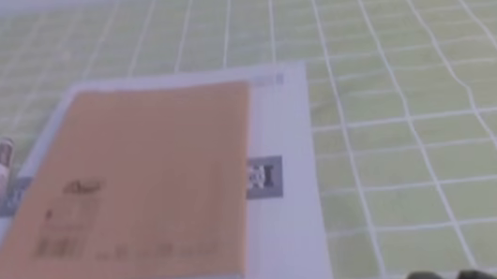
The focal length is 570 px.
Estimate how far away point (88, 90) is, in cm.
47.8
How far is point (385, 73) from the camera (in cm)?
47.1
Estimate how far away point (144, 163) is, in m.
0.374
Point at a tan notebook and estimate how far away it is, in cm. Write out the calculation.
Pixel: (133, 203)
Edge pixels: (25, 194), (246, 182)
Size in the image = √((246 − 25)² + (194 − 182)²) = 221 px
Real size ≈ 14.1 cm
Depth = focal length × real size ÷ size in the image = 570 × 14.1 ÷ 221 = 36.4 cm
